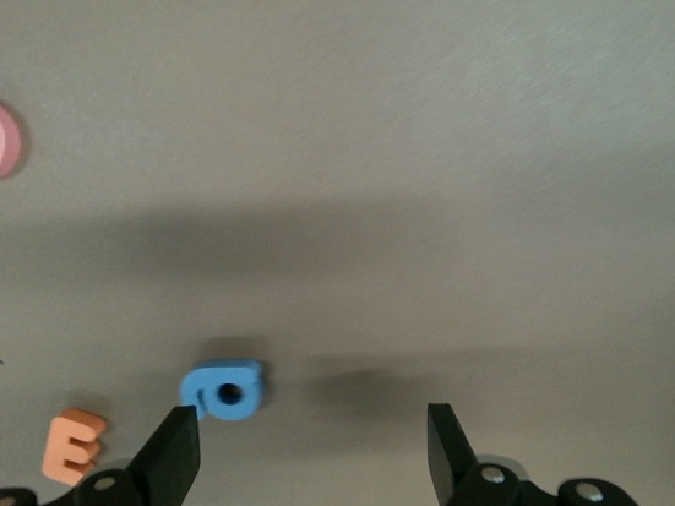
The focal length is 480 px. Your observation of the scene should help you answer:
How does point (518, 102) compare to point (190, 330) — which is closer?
point (518, 102)

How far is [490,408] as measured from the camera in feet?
0.639

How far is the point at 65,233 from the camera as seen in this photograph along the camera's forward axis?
196 mm

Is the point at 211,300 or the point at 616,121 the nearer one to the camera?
the point at 616,121

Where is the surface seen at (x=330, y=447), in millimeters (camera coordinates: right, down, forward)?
(-3, 84, 205)

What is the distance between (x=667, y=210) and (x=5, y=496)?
0.218 meters

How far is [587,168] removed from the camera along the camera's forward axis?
17.3cm

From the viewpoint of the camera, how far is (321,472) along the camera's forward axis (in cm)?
20.7

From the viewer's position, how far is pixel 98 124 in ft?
0.610

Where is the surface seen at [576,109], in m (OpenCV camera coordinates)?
(0.087, -0.052, 0.169)

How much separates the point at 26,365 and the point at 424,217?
0.606 ft

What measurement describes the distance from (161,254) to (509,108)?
0.147 metres

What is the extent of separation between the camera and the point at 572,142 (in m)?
0.172

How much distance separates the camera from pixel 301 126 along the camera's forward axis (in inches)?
7.06

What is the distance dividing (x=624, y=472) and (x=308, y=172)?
0.590 feet

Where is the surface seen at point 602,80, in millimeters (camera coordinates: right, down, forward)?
(95, -62, 167)

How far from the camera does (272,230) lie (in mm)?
188

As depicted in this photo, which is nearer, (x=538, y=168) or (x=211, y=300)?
(x=538, y=168)

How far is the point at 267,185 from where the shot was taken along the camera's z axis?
18.5 cm

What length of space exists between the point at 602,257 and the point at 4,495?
0.641 feet

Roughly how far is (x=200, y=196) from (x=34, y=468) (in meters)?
0.153
